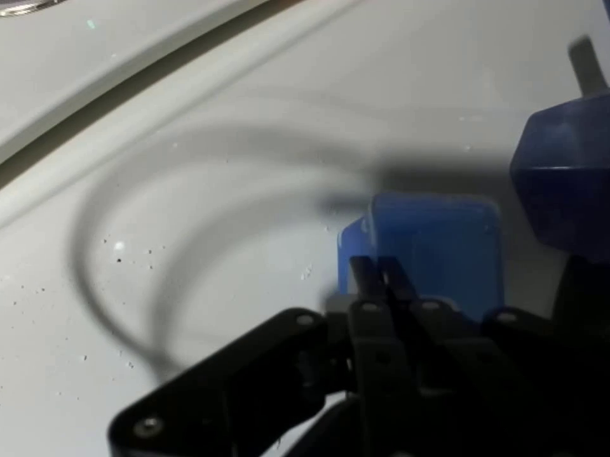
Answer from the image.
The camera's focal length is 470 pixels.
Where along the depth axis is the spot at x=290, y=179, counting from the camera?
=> 21.8 centimeters
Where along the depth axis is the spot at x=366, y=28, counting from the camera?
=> 22.4 centimeters
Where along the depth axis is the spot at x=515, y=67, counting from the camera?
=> 25.1 centimeters
